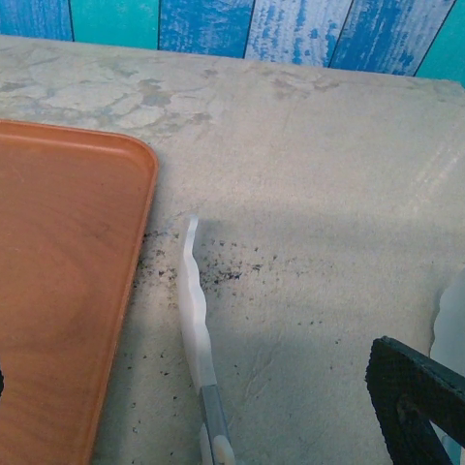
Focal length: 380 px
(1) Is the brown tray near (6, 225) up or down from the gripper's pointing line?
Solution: Move the gripper down.
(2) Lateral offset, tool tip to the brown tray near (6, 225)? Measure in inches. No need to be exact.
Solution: From here, 4 inches to the left.
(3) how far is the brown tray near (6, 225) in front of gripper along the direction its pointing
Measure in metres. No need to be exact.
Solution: Still 0.13 metres.
